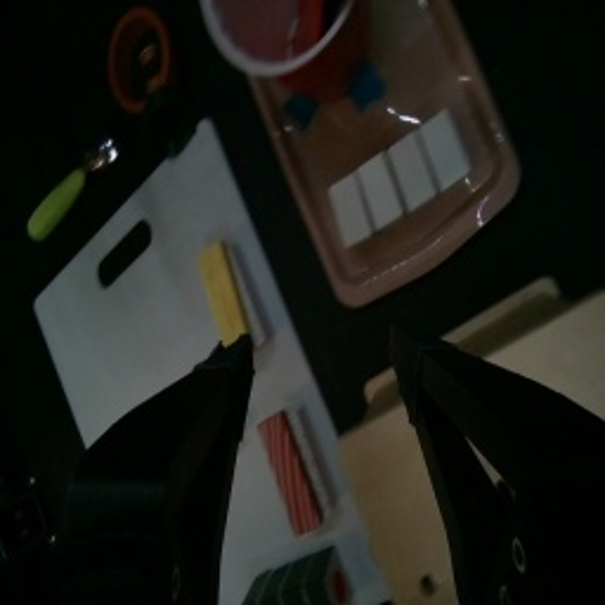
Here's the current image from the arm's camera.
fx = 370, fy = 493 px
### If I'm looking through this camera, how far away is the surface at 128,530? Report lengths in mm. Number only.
70

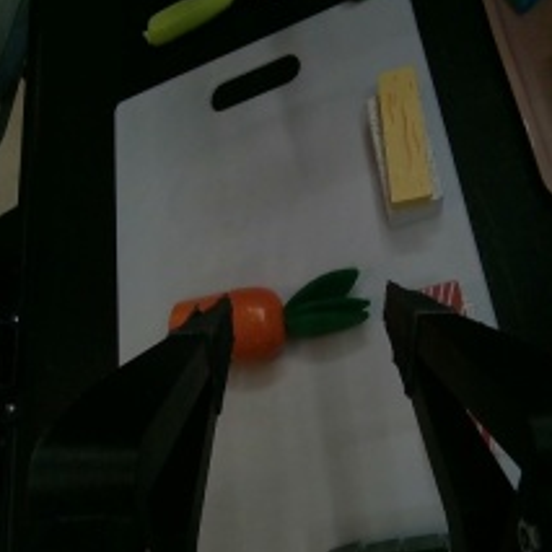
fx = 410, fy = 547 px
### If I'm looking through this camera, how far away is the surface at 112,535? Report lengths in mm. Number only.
70

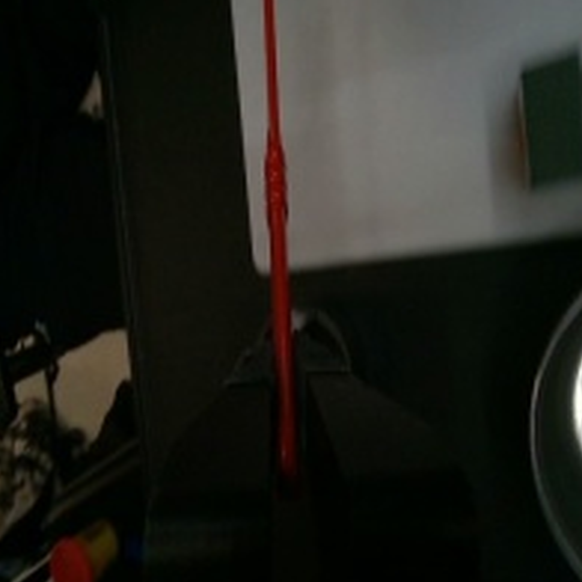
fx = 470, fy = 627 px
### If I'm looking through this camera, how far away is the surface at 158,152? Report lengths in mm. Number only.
309

